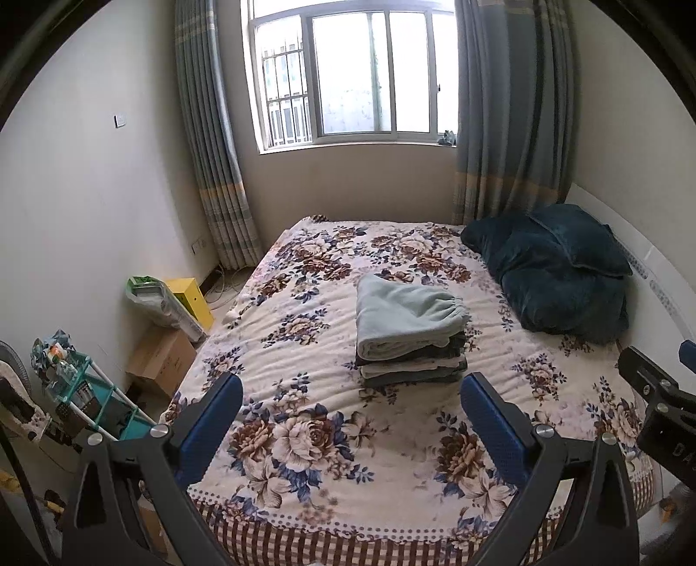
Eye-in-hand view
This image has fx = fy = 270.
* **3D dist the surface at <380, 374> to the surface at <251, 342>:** 55 cm
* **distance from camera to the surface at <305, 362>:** 91 cm
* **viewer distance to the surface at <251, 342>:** 101 cm
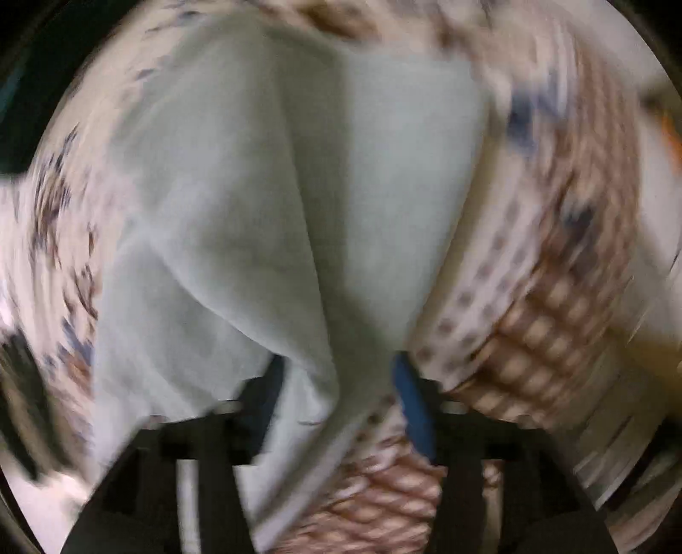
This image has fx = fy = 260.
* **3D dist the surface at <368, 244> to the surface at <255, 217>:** 5 cm
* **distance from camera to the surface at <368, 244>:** 12 cm
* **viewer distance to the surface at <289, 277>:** 11 cm
